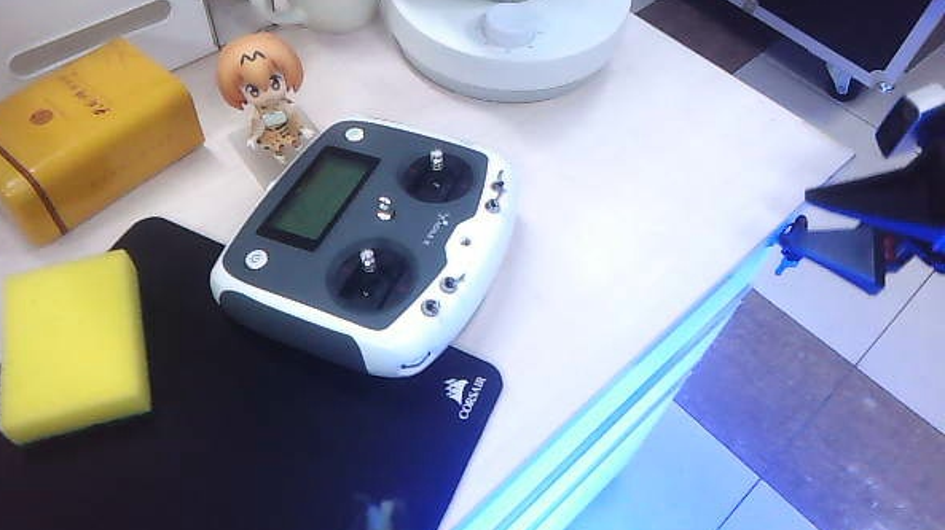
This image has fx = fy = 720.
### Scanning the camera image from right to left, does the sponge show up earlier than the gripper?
No

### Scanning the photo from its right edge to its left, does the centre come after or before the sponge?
Before

